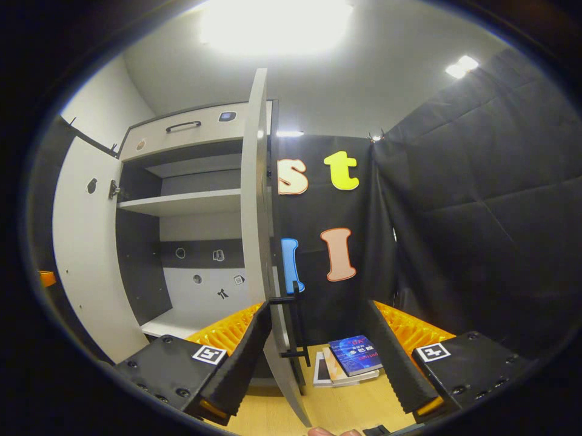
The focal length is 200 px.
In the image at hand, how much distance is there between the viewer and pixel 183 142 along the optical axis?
44.4 cm

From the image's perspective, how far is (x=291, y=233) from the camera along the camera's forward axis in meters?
0.95

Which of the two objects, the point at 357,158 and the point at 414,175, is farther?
the point at 357,158

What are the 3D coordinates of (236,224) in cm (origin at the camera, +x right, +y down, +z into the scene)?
(-19.1, 2.4, 66.4)

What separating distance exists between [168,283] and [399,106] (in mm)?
1769

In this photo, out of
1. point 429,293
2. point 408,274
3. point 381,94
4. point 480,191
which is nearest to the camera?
point 480,191

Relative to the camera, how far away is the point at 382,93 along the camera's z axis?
103.5 centimetres

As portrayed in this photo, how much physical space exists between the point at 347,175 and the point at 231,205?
2.519 ft

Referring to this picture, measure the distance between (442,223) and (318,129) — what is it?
0.97m

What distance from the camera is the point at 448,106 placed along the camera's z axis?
46.8cm

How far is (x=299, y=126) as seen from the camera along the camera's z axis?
1133 mm

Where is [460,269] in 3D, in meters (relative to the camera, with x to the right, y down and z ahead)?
(0.604, 0.214, 0.479)

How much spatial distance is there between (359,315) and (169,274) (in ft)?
3.20

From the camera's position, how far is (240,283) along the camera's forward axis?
2.060 ft

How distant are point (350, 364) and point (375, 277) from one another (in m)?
0.57

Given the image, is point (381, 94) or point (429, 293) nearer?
point (429, 293)

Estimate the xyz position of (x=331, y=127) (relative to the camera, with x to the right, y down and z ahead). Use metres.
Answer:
(0.251, -0.694, 1.155)

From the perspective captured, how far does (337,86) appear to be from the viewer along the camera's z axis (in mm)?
1038

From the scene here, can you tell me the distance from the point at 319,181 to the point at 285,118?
1.848 feet

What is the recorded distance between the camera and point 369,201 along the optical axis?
104.4 centimetres

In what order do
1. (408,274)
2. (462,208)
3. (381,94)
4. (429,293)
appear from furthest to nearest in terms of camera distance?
1. (381,94)
2. (408,274)
3. (429,293)
4. (462,208)

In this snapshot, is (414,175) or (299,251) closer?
(414,175)

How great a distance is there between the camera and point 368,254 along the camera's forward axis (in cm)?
97.1
